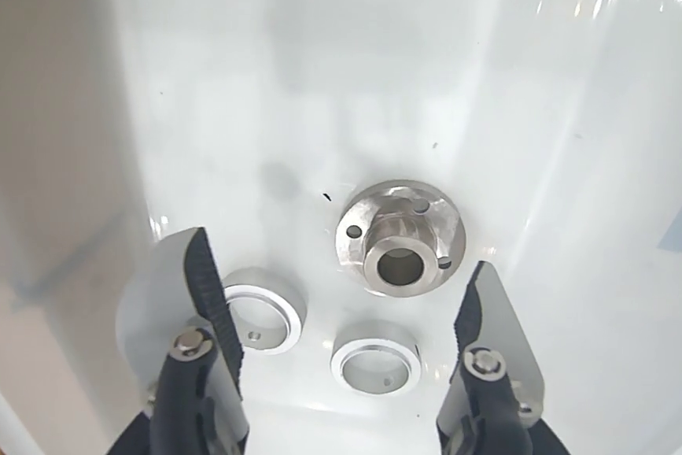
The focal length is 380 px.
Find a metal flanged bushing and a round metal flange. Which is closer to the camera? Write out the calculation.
Metal flanged bushing: at (402, 238), depth ≈ 14.5 cm
Round metal flange: at (374, 359), depth ≈ 21.0 cm
Comparison: 14.5 < 21.0
Closer: metal flanged bushing
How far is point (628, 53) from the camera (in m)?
0.123
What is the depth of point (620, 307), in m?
0.181
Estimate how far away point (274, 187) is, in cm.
16.7
